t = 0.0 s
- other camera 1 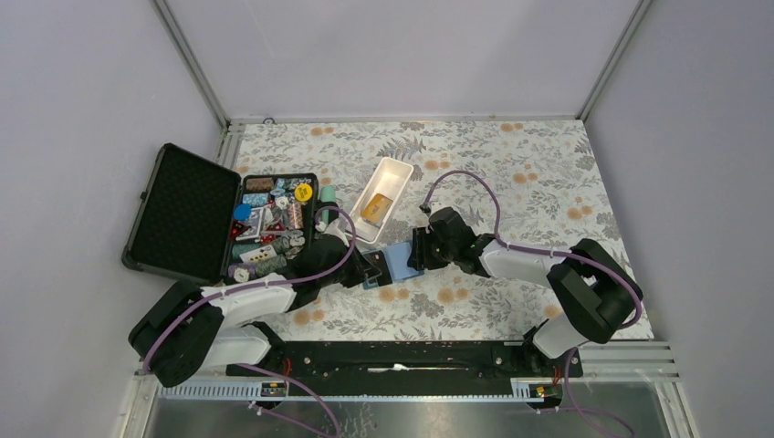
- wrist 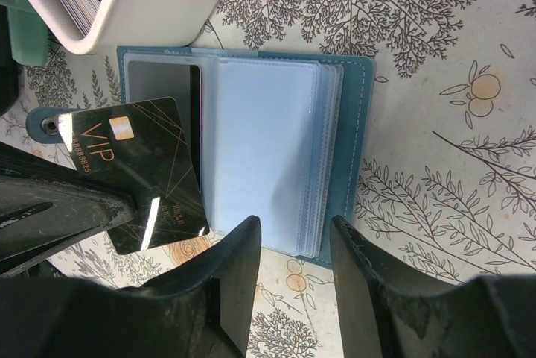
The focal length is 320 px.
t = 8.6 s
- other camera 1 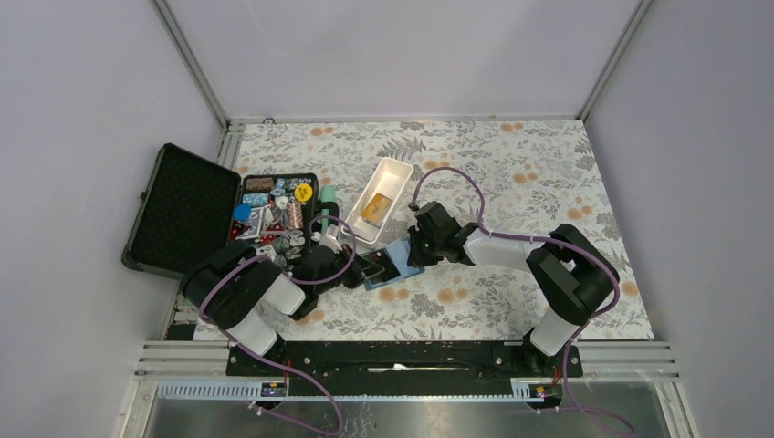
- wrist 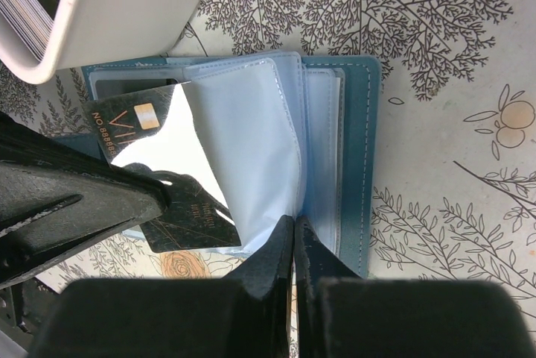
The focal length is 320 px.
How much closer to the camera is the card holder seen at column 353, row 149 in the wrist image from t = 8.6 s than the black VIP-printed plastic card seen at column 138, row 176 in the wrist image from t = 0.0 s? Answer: 3.5cm
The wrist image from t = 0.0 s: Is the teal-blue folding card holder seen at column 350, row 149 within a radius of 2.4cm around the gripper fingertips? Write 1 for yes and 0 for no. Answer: 0
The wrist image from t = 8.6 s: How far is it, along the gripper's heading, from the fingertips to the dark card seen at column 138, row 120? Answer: 3.5cm
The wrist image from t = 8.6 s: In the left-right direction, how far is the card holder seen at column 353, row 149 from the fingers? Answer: right 2.5cm
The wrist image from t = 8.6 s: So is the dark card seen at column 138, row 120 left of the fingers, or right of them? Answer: left
